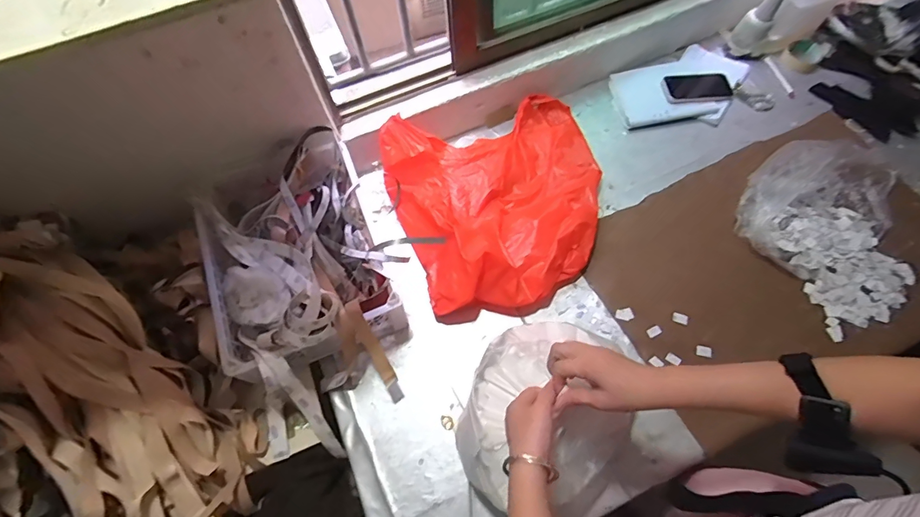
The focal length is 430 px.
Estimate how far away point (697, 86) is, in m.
0.996
